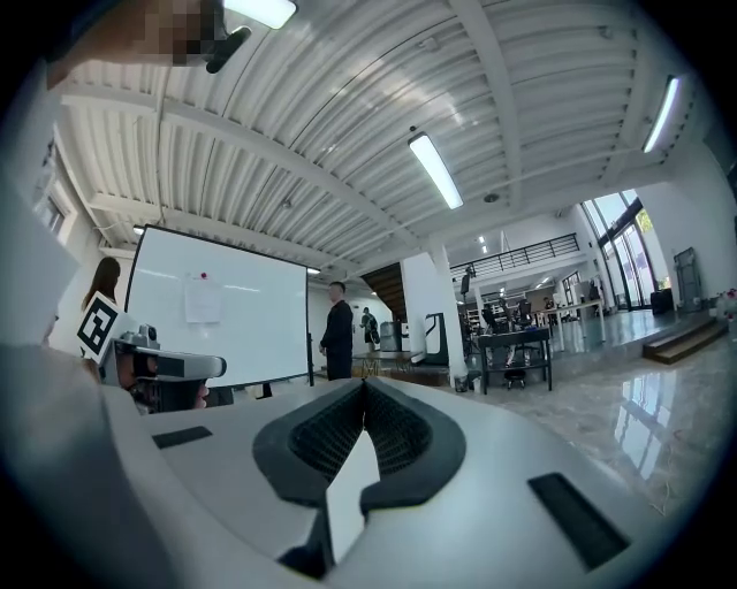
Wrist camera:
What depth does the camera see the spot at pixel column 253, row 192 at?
Approximately 1.91 m.
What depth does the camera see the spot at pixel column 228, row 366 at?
Approximately 0.84 m.
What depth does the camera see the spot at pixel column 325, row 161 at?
Approximately 1.66 m.
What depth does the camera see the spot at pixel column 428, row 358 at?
Approximately 3.44 m.
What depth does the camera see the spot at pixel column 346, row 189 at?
Approximately 2.03 m.
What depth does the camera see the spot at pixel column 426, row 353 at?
Approximately 3.54 m.
